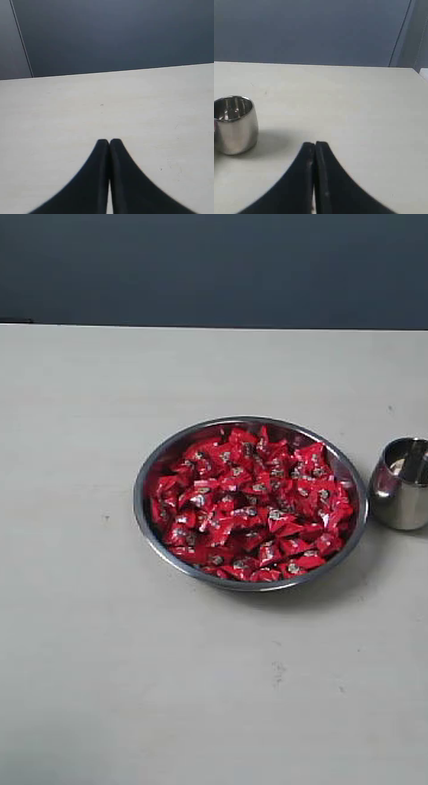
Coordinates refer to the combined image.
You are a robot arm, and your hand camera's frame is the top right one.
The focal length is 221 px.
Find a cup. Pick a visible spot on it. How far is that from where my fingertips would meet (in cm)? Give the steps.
Where the fingertips would meet: pixel (315, 156), depth ≈ 12.0 cm
Cup: pixel (232, 126), depth ≈ 31.8 cm
Ahead = object depth − fingertip depth = 31.8 − 12.0 = 19.8 cm
Right of the fingertips ≈ -11.9 cm
Down from the fingertips ≈ 0.9 cm
Distance = √(ahead² + right² + down²) = √(19.8² + (-11.9)² + 0.9²) = 23.1 cm
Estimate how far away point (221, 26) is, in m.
0.854
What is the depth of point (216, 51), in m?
0.906
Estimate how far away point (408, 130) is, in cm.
43.9
